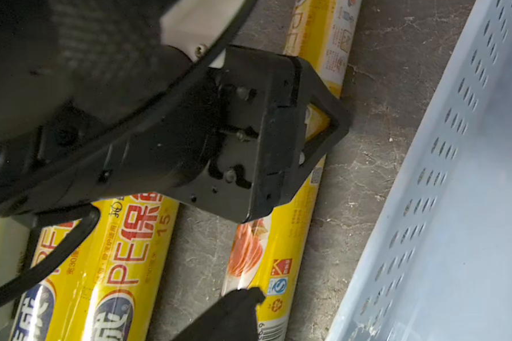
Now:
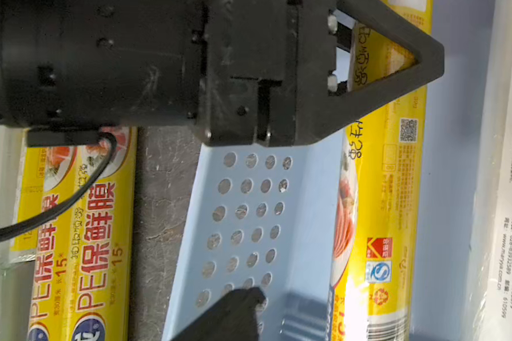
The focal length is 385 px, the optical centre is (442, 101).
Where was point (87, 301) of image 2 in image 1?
[121, 275]
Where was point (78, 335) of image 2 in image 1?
[102, 315]
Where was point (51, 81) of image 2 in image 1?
moved
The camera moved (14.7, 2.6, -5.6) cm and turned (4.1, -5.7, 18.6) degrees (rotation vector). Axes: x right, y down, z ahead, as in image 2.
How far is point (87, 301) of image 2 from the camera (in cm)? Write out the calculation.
Match in image 1: (121, 275)
Lens distortion: small, but non-square pixels can throw off triangulation
Depth ≈ 30.0 cm
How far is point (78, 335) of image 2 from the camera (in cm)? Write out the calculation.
Match in image 1: (102, 315)
Lens distortion: small, but non-square pixels can throw off triangulation
Depth ≈ 29.3 cm
